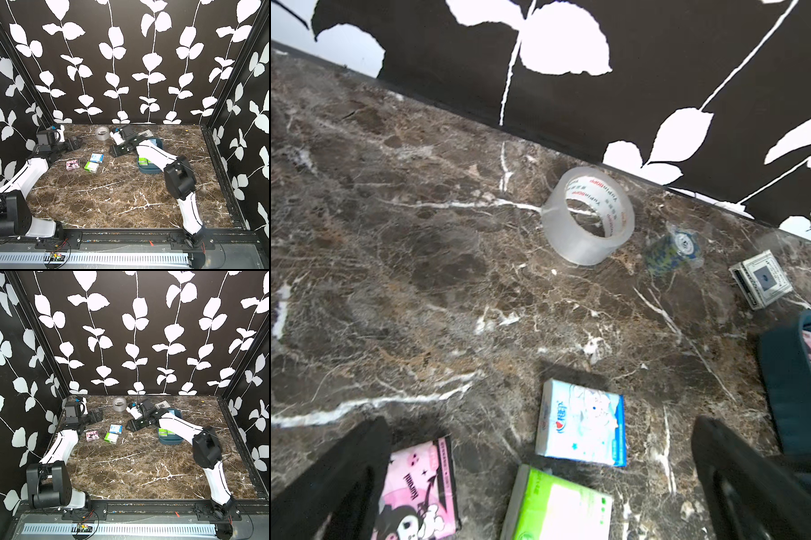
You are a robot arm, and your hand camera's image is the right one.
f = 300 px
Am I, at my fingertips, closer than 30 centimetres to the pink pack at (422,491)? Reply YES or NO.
YES

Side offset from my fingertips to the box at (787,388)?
Right by 28 centimetres

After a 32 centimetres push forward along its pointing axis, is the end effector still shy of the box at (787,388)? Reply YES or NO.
NO

